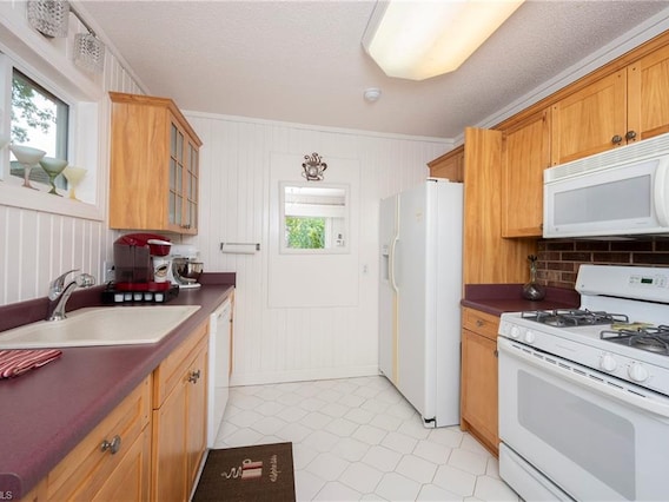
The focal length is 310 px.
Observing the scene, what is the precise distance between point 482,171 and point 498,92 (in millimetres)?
689

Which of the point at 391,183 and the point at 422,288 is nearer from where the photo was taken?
the point at 422,288

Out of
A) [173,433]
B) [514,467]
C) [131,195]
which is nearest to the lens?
[173,433]

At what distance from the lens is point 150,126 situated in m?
1.93

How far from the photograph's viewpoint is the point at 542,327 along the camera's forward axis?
1421 mm

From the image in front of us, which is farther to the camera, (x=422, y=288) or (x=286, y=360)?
(x=286, y=360)

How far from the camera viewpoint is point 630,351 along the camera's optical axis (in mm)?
1066

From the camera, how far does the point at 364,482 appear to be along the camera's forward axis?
1.66 meters

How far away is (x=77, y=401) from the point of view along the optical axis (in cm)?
62

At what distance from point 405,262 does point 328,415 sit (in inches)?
51.8

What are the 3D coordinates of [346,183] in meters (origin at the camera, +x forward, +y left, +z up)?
(3.06, -0.12, 0.67)

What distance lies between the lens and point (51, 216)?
1.41m

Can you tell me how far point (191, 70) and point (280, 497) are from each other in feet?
8.59

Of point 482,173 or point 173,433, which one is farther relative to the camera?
point 482,173

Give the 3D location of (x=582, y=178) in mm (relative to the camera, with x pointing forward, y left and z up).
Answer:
(1588, -1294, 377)

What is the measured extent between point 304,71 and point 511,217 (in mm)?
1734

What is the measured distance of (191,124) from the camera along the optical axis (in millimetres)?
2799

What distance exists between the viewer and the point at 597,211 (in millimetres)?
1517

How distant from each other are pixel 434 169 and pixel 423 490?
256cm

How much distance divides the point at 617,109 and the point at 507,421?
166cm

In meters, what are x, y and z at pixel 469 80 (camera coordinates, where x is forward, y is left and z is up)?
(2.16, -0.95, 1.20)

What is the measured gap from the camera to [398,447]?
1948 millimetres

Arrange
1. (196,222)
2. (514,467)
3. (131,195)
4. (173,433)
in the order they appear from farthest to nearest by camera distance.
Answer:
(196,222), (131,195), (514,467), (173,433)
